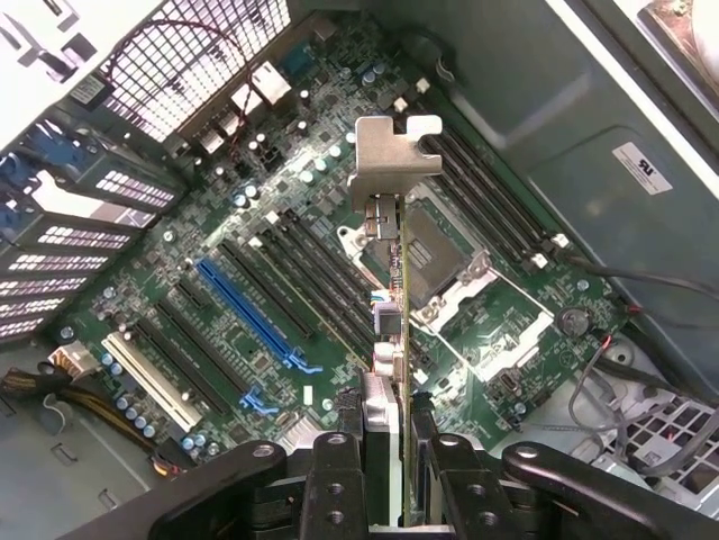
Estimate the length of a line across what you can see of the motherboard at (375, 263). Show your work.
Physical size: about 30.5 cm
Endpoints: (184, 448), (492, 152)
Size in the image = sqrt((492 - 184)^2 + (448 - 152)^2) = 427 px
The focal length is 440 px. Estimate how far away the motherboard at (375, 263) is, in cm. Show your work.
Depth = focal length * physical size / size in the image = 440 * 30.5 / 427 = 31.4 cm
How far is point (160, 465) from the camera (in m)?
0.28
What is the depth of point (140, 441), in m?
0.31
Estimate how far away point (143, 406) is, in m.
0.31
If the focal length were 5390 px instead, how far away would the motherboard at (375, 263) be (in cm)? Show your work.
Depth = focal length * physical size / size in the image = 5390 * 30.5 / 427 = 385.0 cm
